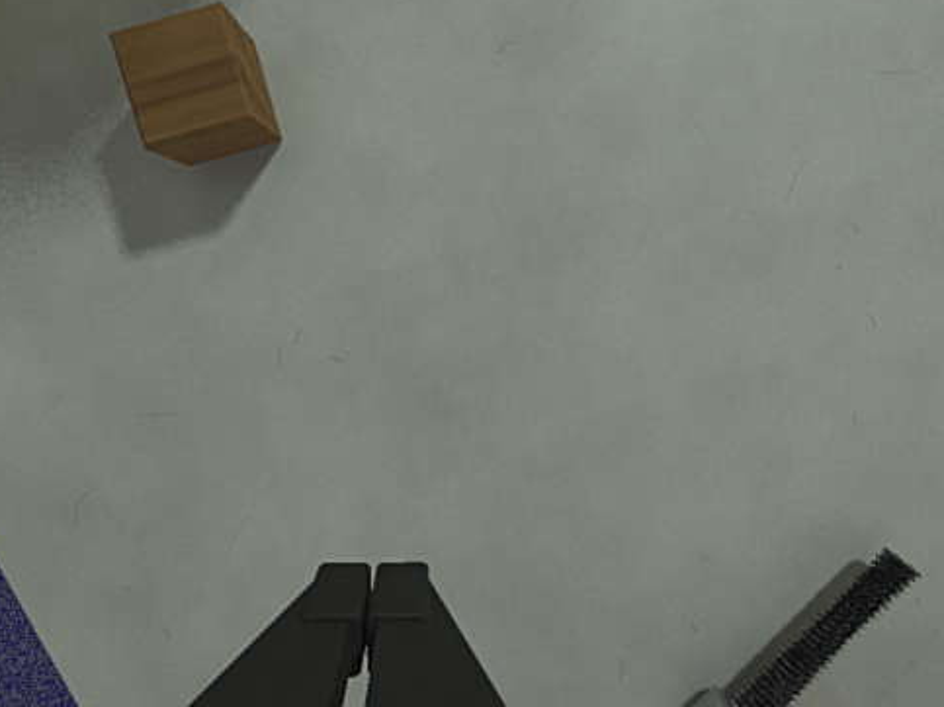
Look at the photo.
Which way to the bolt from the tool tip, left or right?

Relative to my fingers, the bolt is on my right.

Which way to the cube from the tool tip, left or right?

Relative to my fingers, the cube is on my left.

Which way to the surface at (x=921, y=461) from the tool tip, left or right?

Relative to my fingers, the surface at (x=921, y=461) is on my right.

